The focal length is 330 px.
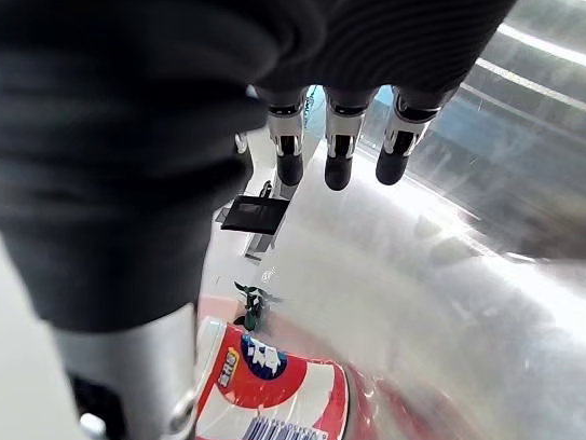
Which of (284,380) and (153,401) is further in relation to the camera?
(284,380)

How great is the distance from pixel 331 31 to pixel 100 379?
0.082 meters

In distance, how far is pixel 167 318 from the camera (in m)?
0.061

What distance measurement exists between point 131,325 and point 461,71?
0.097m

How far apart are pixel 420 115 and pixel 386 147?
0.114 feet

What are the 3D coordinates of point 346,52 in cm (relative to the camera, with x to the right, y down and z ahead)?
(1.2, -3.9, 7.7)

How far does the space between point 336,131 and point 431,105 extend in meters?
0.053

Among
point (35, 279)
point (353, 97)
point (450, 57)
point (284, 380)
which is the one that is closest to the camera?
point (35, 279)

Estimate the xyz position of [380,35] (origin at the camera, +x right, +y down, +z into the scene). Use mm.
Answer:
(19, -40, 72)

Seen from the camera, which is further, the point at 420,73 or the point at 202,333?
the point at 202,333

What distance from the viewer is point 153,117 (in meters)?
0.047

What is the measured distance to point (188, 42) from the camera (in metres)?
0.046

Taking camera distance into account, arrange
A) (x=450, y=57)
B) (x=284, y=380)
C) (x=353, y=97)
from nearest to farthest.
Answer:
(x=450, y=57) < (x=353, y=97) < (x=284, y=380)

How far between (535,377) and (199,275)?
0.761 feet

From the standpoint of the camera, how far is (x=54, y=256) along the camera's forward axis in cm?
5.1

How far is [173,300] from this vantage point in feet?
0.199

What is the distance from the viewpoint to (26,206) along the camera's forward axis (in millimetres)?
48

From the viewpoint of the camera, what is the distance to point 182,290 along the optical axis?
62 millimetres

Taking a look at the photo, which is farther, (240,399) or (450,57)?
(240,399)

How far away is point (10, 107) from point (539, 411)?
10.46 inches

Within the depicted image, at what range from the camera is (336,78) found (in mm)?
87

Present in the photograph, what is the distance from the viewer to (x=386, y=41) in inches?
2.92

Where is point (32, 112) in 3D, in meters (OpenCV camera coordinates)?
(-0.035, -0.014, 0.044)
